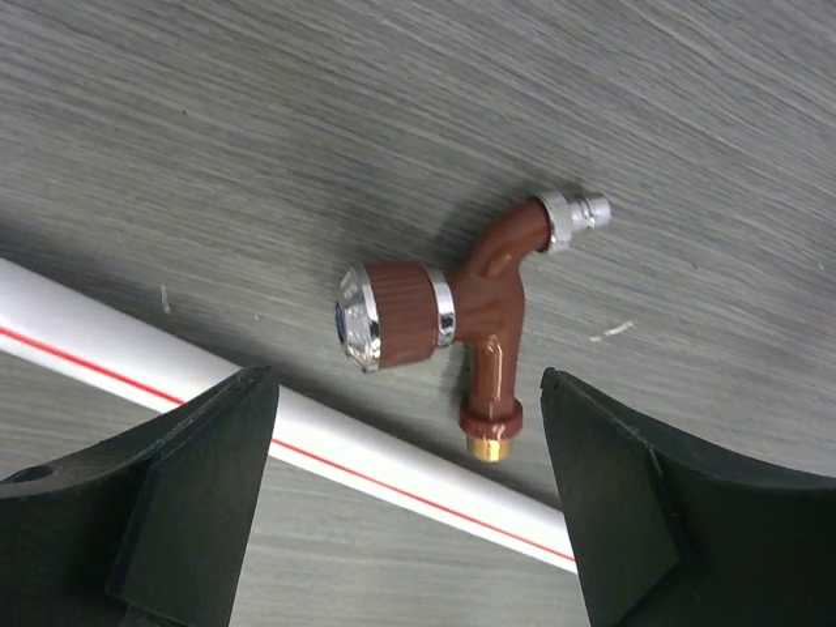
In a frame centered on the white floor pipe at 54,327 with image x pointing right, is the x coordinate of the copper faucet at 401,310 positive or negative?

positive

If I'm looking into the lens and want the copper faucet at 401,310 moved next to the white floor pipe at 54,327, do I move it to my right or left?

right

